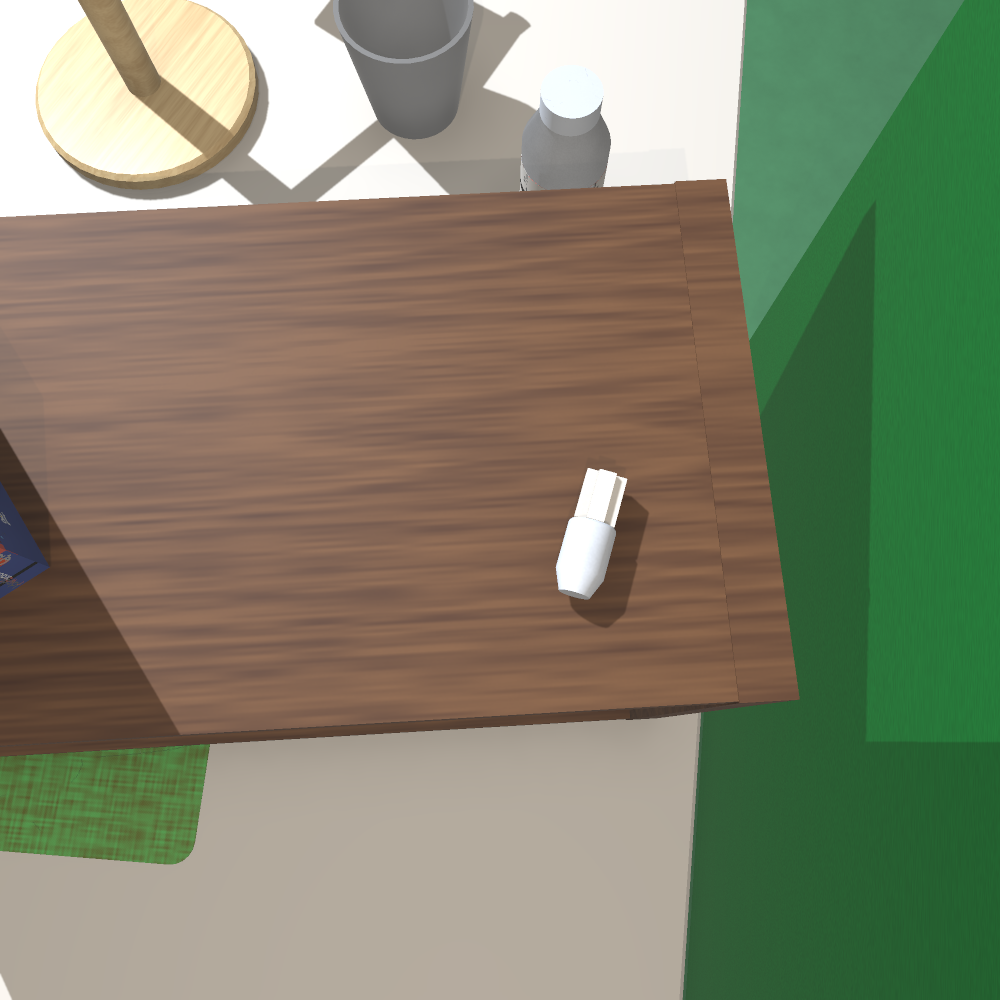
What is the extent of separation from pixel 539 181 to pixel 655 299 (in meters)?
0.214

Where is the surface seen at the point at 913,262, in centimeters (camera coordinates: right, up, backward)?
(32.8, 18.8, -71.1)

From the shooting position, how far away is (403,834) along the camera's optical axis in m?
0.453

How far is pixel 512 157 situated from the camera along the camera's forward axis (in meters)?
0.554

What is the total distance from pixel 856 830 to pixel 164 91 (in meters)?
0.710

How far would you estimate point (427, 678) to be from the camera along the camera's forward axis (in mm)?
249

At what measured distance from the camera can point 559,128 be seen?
0.431 metres

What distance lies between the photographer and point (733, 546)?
0.259 metres

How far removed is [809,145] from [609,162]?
3.631 feet

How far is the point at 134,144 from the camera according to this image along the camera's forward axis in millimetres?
540

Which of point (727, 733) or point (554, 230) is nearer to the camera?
point (554, 230)

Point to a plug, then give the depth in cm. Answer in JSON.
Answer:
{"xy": [590, 534], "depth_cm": 24.7}

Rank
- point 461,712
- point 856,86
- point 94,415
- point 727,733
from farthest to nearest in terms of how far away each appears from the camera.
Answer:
point 856,86 > point 727,733 > point 94,415 > point 461,712

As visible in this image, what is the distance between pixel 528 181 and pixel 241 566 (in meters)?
0.300

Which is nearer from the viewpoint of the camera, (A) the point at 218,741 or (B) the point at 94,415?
(B) the point at 94,415

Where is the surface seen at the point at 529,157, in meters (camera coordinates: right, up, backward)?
(0.015, 0.175, -0.457)

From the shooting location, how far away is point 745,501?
0.860 ft

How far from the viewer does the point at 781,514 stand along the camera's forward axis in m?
0.992
